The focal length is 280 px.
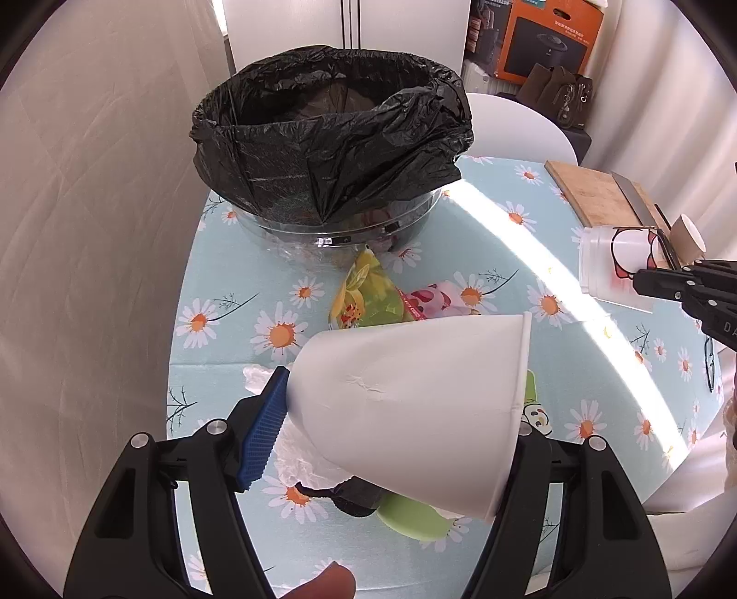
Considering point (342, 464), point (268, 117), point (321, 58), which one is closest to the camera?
point (342, 464)

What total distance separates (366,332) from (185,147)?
2.615 feet

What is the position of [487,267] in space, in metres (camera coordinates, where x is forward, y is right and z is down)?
(0.310, 0.140, -0.037)

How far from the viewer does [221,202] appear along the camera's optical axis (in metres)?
0.369

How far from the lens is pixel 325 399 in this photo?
0.098 meters

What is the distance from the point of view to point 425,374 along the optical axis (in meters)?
0.089

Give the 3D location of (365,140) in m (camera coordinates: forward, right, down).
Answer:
(0.136, -0.001, -0.086)

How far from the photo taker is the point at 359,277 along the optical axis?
234 millimetres

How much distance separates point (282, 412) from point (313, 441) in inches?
0.66

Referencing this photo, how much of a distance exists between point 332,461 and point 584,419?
0.291 m

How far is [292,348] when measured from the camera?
0.879 feet

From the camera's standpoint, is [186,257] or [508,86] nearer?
[186,257]

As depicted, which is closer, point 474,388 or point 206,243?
point 474,388

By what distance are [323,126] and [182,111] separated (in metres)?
0.748

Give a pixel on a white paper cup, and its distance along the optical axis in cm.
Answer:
[414, 406], 8.3 cm

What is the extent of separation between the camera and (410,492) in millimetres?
78

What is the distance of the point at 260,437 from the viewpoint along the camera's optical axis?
0.078 metres

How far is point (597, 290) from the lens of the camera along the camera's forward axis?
170mm
